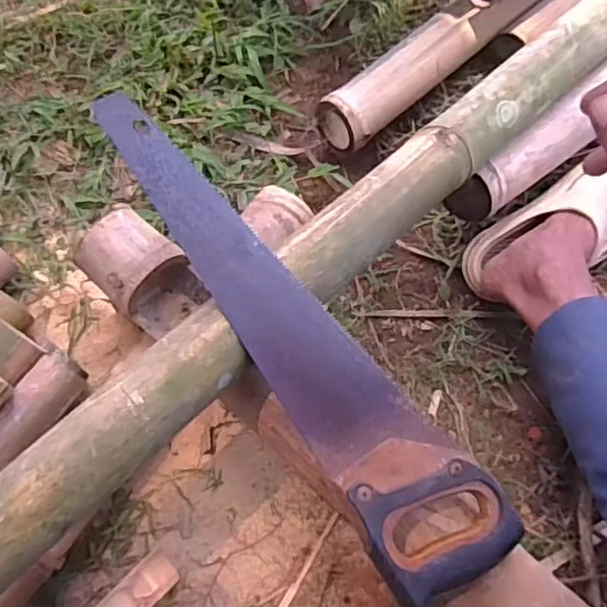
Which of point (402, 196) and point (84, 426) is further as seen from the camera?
point (402, 196)

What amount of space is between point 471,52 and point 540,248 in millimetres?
336

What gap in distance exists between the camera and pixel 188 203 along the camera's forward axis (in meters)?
0.56

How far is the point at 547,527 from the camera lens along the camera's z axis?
717mm

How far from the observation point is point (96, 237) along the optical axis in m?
0.65

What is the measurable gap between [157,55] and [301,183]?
0.32 m

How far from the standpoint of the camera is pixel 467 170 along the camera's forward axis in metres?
0.68

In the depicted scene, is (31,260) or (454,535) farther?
(31,260)

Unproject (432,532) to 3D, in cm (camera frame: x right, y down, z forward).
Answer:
(11.4, 20.2, 58.9)

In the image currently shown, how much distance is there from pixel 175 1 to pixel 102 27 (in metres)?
0.13

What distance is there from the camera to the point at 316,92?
96.5cm

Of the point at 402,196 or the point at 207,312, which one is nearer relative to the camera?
the point at 207,312

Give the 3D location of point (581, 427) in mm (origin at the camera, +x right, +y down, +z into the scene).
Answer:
(259, 114, 625)

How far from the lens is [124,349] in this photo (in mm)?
761

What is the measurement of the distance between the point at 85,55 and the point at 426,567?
2.846 feet

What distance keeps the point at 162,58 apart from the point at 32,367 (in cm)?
55.3

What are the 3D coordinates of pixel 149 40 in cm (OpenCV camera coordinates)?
(-24.4, -41.8, 97.7)

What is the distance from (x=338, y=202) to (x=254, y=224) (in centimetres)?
19.3

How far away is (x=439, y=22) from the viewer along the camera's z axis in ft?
2.94

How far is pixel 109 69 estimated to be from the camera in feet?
3.16

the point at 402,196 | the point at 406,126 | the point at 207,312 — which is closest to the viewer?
the point at 207,312

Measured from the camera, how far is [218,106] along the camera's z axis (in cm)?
93.9

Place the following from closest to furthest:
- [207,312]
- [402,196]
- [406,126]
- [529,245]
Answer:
[207,312] → [402,196] → [529,245] → [406,126]
